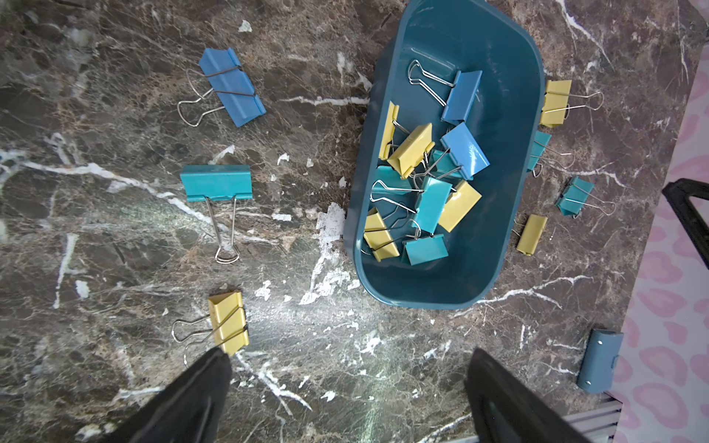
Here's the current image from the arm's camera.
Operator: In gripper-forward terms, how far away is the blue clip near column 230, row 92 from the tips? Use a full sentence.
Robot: Measured along the approach axis, the fingertips are short of the blue clip near column 230, row 92 by 14.4 centimeters.
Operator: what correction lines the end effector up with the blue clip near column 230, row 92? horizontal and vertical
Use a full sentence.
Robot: In its own frame, the gripper should go toward the blue clip near column 230, row 92 by 8.6 centimeters left and 8.4 centimeters up.
